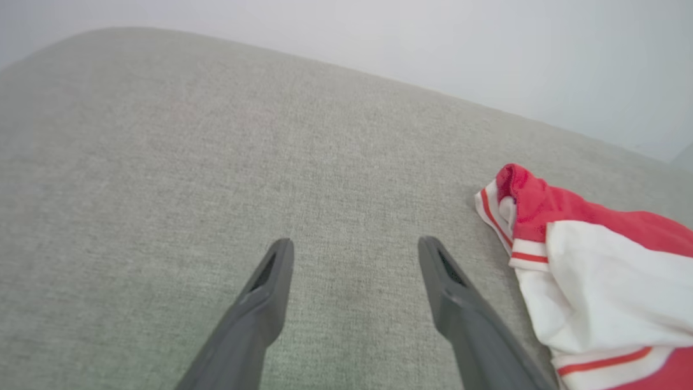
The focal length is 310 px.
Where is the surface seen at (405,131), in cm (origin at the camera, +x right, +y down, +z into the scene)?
(5.2, -5.6, 27.4)

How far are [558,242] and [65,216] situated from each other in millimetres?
257

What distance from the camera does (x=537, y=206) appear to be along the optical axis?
0.180m

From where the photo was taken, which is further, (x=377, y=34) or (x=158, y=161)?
(x=377, y=34)

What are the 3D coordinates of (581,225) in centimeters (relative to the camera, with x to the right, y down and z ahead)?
(12.9, 1.6, 16.6)

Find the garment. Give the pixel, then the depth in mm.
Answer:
[620,285], 153 mm

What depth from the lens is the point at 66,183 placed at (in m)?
0.175

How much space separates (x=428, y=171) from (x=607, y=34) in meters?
0.509

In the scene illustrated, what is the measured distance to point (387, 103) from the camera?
311mm

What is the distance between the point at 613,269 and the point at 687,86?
67.4 cm

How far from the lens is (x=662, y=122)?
1.941ft

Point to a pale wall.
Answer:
(460, 30)

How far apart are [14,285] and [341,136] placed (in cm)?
20.0

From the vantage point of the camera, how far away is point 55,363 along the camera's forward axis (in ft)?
0.385

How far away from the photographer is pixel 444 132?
0.288 m

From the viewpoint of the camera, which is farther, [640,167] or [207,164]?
[640,167]

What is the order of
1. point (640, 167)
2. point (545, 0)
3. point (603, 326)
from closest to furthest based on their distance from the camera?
point (603, 326) < point (640, 167) < point (545, 0)

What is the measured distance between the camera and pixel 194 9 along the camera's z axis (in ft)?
1.617

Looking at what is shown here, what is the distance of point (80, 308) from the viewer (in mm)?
132
